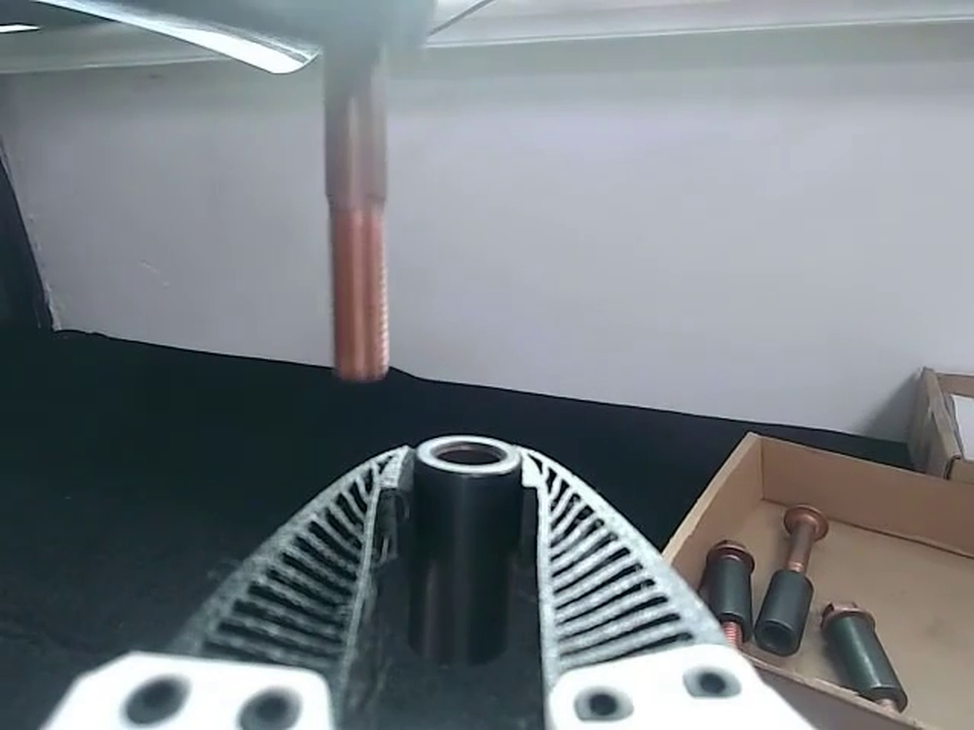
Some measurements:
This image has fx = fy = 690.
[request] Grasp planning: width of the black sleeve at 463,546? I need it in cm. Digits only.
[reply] 2
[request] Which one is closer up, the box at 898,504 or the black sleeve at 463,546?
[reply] black sleeve
